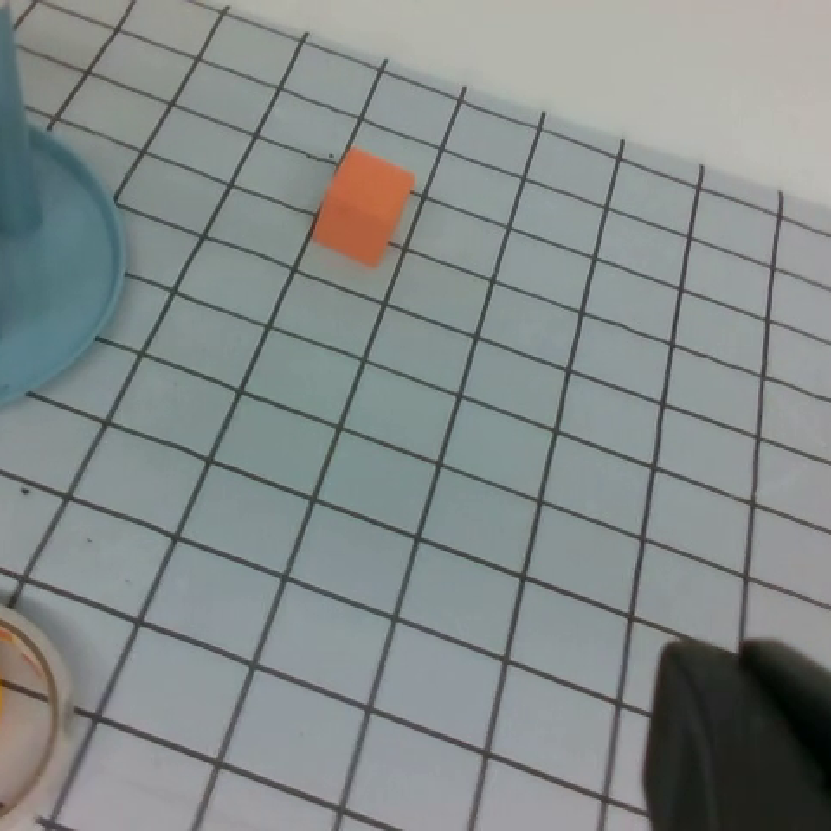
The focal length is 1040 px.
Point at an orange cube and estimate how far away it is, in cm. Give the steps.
Location: (369, 191)
Endpoints: (341, 253), (383, 160)
Size in pixels = sqrt((383 - 341)^2 + (253 - 160)^2) = 102 px
True size: about 4.9 cm
Depth = focal length * true size / size in pixels = 1040 * 4.9 / 102 = 50.0 cm
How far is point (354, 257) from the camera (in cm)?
52.4
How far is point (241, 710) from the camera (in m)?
0.398
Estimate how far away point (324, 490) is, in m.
0.454
